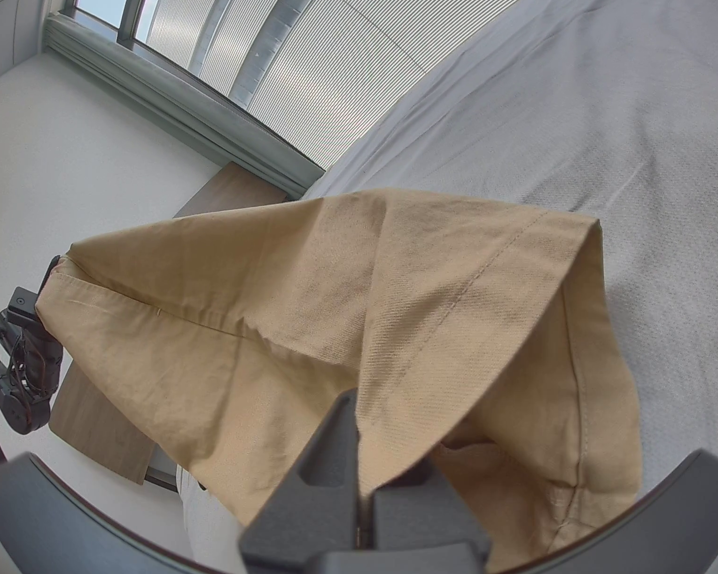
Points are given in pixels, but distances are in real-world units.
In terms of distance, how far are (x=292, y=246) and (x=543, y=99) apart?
0.865 feet

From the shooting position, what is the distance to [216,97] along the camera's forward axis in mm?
959

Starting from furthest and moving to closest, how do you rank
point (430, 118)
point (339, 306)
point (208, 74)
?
point (208, 74)
point (430, 118)
point (339, 306)

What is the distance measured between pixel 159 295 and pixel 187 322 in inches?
1.34

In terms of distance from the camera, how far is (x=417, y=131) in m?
0.38

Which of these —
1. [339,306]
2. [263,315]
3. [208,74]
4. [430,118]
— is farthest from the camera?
[208,74]

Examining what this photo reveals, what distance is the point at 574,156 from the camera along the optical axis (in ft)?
0.37

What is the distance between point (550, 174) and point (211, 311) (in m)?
0.26

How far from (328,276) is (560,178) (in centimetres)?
15.8

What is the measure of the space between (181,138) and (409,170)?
1.52 metres

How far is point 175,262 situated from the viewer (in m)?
0.16

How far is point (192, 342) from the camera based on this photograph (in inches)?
6.33

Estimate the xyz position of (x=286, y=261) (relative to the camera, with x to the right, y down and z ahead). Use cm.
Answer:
(-4.7, -1.6, 15.4)

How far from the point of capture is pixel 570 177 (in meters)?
0.11

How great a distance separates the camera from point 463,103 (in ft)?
0.94

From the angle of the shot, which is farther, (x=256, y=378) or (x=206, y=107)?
(x=206, y=107)

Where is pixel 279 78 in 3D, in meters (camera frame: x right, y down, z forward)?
(-0.399, -1.017, 0.911)

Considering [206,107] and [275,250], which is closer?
[275,250]

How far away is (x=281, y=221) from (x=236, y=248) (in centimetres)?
3.8

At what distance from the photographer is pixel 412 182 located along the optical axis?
0.956 feet

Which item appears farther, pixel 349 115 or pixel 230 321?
pixel 349 115

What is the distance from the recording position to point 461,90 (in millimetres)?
323

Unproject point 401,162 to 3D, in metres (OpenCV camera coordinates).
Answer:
(0.070, -0.202, 0.361)
